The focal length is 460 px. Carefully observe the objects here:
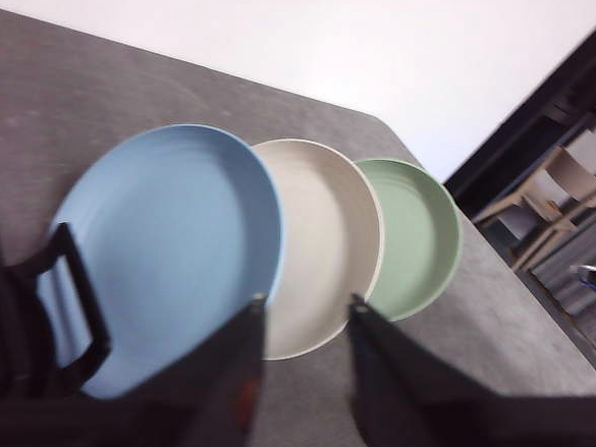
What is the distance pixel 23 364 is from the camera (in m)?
0.262

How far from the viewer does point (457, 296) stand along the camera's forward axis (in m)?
0.712

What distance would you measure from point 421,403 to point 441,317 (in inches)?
24.15

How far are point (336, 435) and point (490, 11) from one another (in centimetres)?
89.8

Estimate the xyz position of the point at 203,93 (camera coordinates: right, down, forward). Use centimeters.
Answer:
(-15.4, -21.2, 75.3)

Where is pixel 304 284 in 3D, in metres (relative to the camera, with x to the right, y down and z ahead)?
(0.005, 0.054, 0.405)

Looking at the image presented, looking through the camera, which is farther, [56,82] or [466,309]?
[466,309]

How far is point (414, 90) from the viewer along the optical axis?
105.7cm

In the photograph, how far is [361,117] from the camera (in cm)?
110.5

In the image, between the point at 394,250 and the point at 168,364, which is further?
the point at 394,250

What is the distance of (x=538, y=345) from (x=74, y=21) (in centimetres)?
85.4

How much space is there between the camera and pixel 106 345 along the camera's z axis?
0.294 m

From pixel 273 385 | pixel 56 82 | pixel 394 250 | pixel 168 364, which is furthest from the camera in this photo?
pixel 56 82

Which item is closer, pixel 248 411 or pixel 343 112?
pixel 248 411

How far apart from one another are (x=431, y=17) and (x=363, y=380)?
945 millimetres

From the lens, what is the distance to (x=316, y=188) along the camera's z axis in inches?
16.84

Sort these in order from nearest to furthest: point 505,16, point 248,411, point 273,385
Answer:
point 248,411 → point 273,385 → point 505,16

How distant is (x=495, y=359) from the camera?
2.129 ft

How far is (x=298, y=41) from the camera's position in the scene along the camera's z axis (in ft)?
2.734

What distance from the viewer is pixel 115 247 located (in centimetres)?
36.2

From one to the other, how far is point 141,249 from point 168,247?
0.90 inches

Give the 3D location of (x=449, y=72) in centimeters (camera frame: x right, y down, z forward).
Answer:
(34.8, -34.6, 105.1)

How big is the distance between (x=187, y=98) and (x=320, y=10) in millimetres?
286
